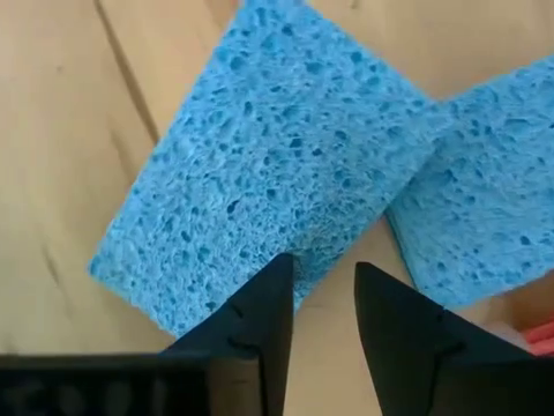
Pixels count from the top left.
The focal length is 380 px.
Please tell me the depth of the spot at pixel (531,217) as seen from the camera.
10.7 cm
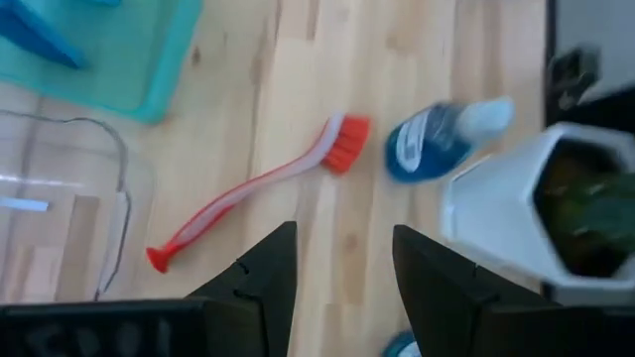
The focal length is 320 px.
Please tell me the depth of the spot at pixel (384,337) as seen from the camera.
36.0 cm
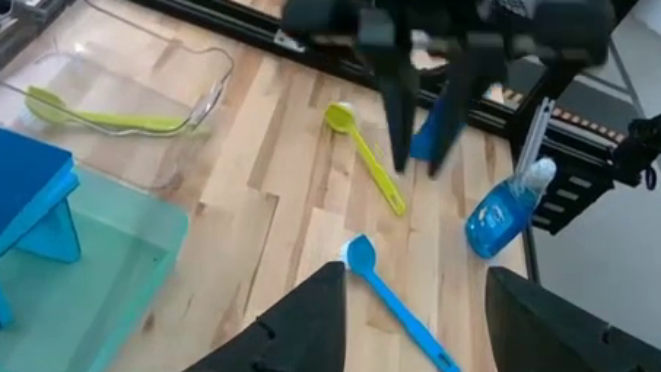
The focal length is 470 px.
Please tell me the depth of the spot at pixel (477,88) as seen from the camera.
27.0 cm
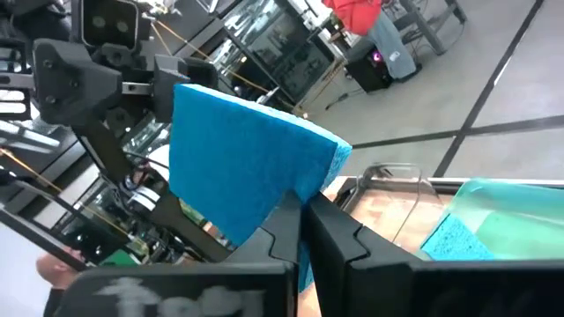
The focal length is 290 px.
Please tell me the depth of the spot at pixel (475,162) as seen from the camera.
167.8 cm
